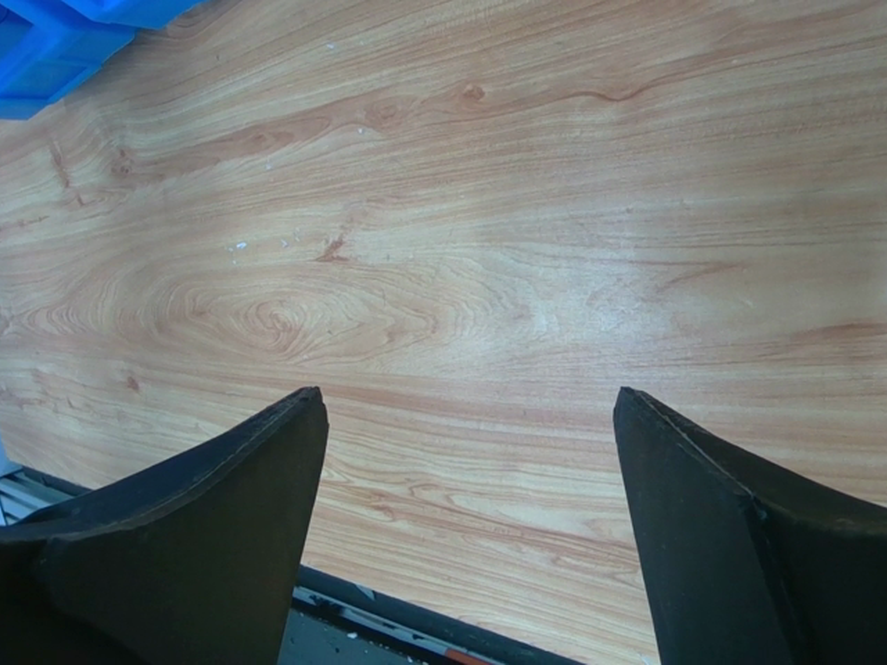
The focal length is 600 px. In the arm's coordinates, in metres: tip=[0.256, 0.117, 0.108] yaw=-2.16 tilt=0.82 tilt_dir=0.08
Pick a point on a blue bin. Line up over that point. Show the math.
Blue bin: at (21, 47)
Spot straight below the gripper: (613, 316)
Error right in the image ≈ -0.314 m
Error up in the image ≈ 0.120 m
Image right, in the arm's axes = (cos(yaw), sin(yaw)) = (cos(-2.16), sin(-2.16)) = (-0.556, -0.831)
Image up, in the arm's axes = (-sin(yaw), cos(yaw)) = (0.831, -0.556)
Move = error right × image right + error up × image up = -0.314 × (-0.556, -0.831) + 0.120 × (0.831, -0.556) = (0.274, 0.194) m
New position = tip + move = (0.256, 0.117) + (0.274, 0.194) = (0.530, 0.311) m
Distance to move = √(0.274² + 0.194²) = 0.336 m
Lined up before moving (within 0.02 m)? 0.336 ≥ 0.02, so no
